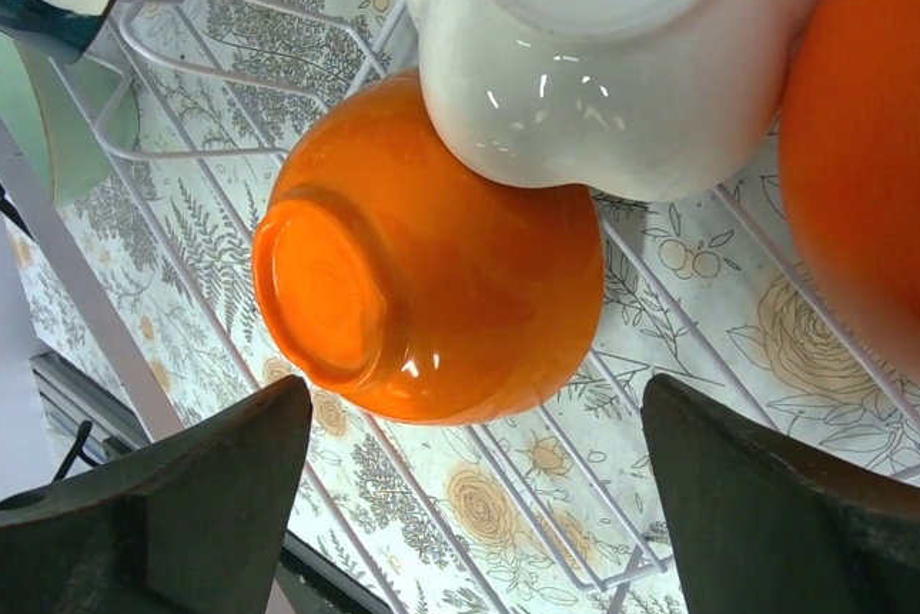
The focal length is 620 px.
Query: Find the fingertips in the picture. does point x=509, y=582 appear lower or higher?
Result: Lower.
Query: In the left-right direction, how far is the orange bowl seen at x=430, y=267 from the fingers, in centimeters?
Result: 1.1 cm to the left.
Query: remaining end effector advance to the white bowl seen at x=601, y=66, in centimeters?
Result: 3.0 cm.
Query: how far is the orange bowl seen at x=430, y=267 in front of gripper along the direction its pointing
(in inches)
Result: 0.8 in.
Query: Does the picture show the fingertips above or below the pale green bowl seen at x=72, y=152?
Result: Below.
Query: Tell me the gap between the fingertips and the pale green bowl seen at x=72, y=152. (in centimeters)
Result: 29.8 cm.
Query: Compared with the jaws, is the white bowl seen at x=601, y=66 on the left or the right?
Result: Right.
